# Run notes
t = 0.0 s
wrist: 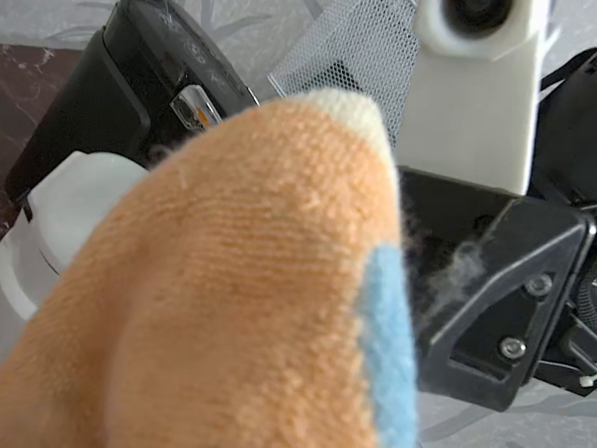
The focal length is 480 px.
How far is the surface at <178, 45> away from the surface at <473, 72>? about 286mm
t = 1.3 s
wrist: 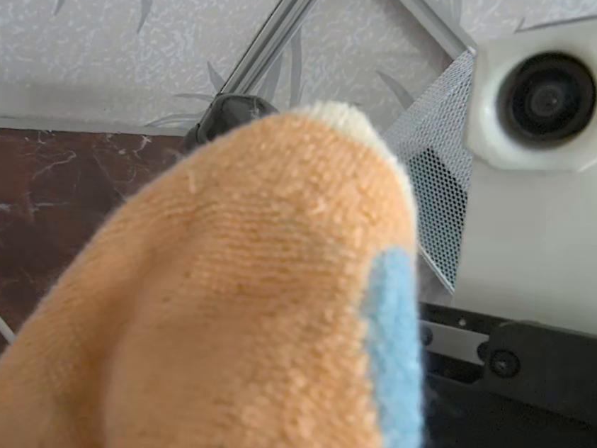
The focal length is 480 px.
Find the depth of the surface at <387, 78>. about 772mm
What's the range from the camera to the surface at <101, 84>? about 669mm
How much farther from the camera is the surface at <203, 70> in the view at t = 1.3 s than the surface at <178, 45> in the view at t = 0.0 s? 401mm
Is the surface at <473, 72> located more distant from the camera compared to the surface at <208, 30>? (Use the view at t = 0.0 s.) no
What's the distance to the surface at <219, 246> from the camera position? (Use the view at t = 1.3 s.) about 73mm
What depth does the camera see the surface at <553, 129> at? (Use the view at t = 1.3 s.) about 134mm
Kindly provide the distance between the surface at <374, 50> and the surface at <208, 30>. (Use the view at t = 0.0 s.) about 284mm
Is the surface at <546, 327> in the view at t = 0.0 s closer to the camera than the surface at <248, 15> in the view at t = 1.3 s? yes
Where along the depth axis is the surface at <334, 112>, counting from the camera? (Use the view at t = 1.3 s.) about 86mm
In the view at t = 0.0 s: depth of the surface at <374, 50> about 695mm
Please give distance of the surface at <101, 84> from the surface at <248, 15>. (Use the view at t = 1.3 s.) about 257mm
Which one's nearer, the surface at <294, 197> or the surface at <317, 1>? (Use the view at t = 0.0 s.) the surface at <294, 197>
